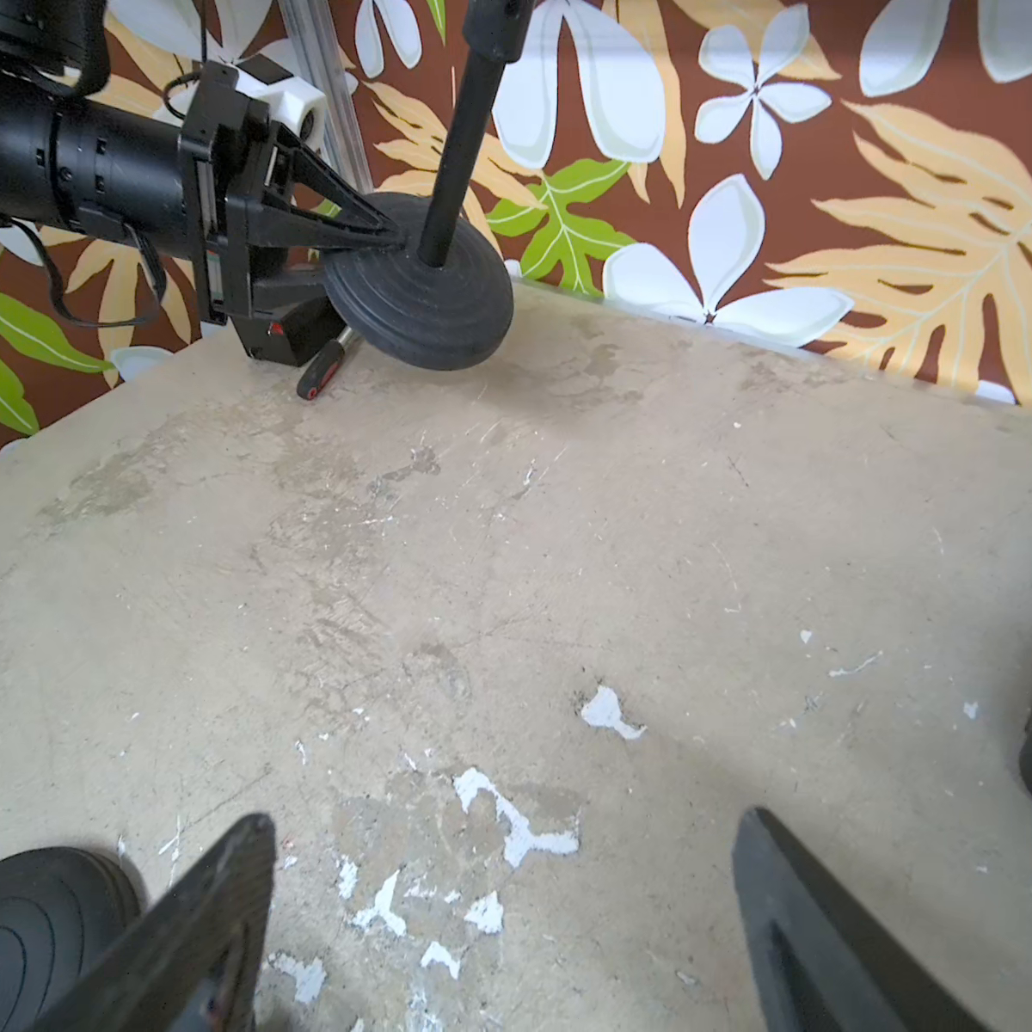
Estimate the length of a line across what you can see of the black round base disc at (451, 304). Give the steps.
True span: about 8.2 cm
Edge pixels: (372, 250), (501, 339)
Apparent span = sqrt((501 - 372)^2 + (339 - 250)^2) = 157 px
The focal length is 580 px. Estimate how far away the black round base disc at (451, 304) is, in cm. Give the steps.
Distance from the camera = focal length * true span / apparent span = 580 * 8.2 / 157 = 30.3 cm
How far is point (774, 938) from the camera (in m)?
0.082
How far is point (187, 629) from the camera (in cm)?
35.8
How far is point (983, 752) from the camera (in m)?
0.253
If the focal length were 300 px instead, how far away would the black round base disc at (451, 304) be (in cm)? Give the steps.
Distance from the camera = focal length * true span / apparent span = 300 * 8.2 / 157 = 15.7 cm
